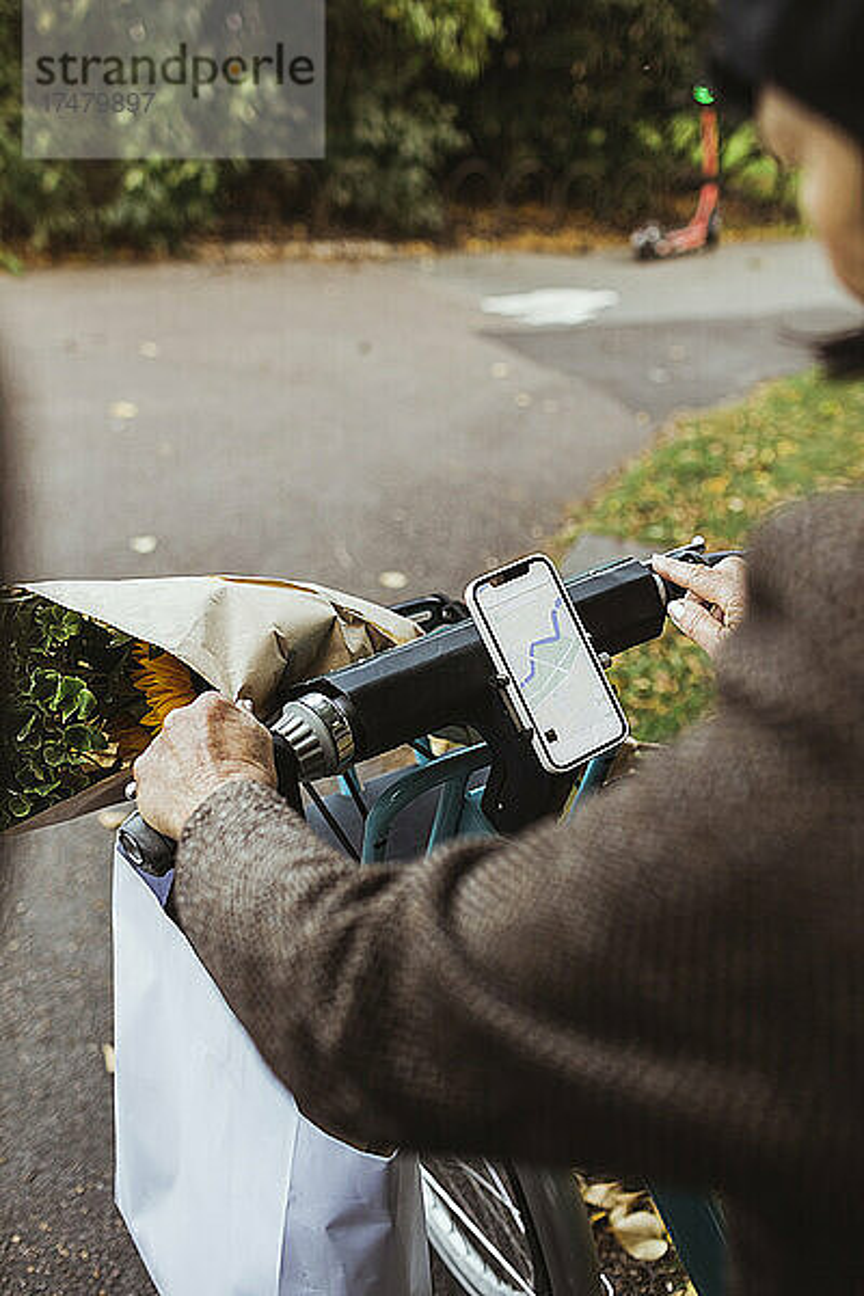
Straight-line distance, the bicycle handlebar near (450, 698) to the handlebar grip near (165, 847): 0.2 m.
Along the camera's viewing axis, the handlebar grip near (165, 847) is 1.3 m out.
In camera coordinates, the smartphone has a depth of 1.4 m.
